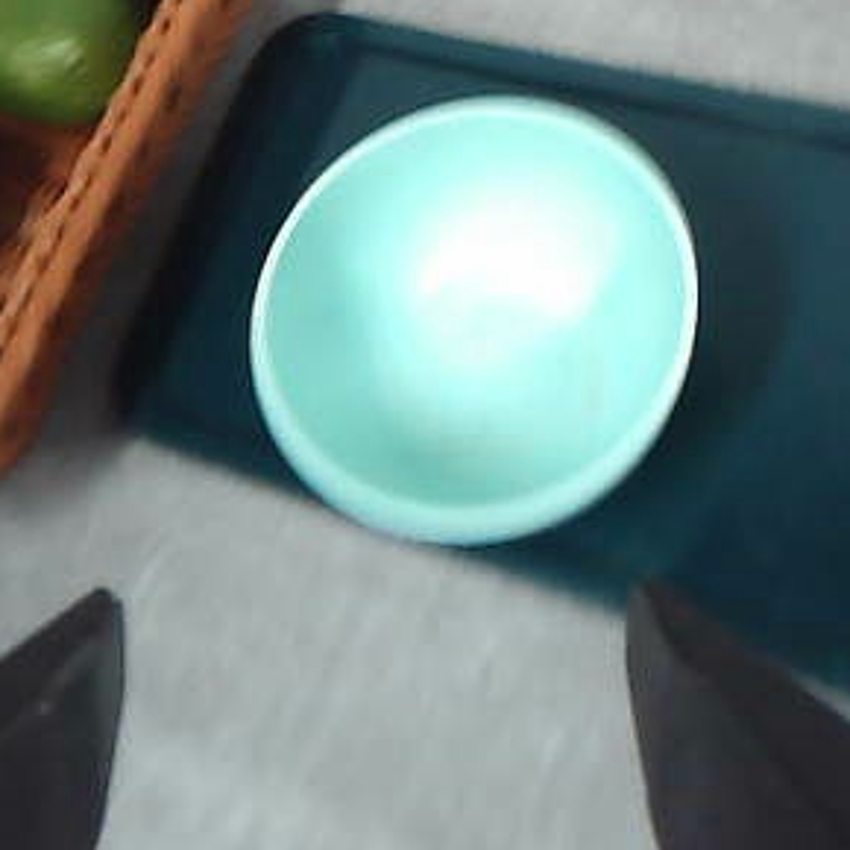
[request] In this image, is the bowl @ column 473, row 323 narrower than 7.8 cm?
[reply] no
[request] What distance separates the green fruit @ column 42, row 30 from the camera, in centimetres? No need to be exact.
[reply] 43 cm
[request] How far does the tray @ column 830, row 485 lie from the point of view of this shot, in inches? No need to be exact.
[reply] 14 in
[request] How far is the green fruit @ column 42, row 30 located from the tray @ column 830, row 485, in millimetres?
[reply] 278 mm
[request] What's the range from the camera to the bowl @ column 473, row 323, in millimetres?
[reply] 403 mm
